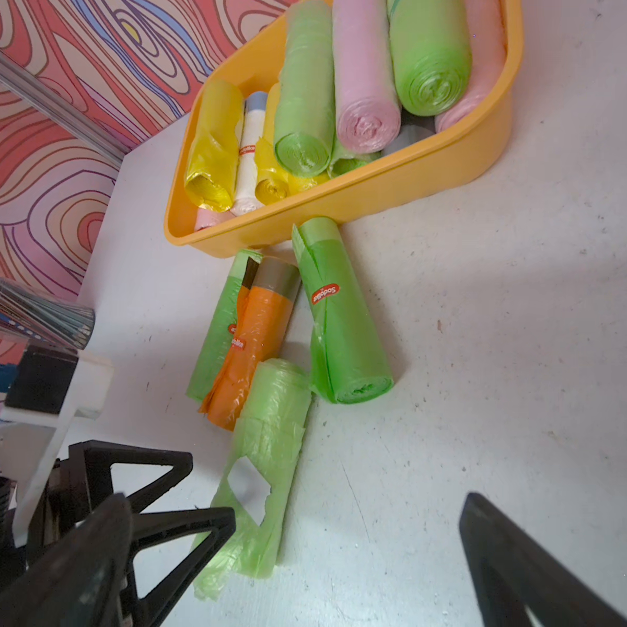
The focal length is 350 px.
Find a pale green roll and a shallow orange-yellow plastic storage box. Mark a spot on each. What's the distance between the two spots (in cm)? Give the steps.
Pale green roll: at (267, 438), depth ≈ 26.4 cm
Shallow orange-yellow plastic storage box: at (438, 164), depth ≈ 24.0 cm
Gap in the image plane ≈ 21.8 cm
Depth gap = 26.4 - 24.0 = 2.4 cm
Straight-line distance = √(gap in the image plane² + depth gap²) = √(21.8² + 2.4²) = 21.9 cm
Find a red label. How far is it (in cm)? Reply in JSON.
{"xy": [327, 290], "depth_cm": 27.6}
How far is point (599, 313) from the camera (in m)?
0.203
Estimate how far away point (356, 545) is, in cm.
24.3
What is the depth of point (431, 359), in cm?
25.2
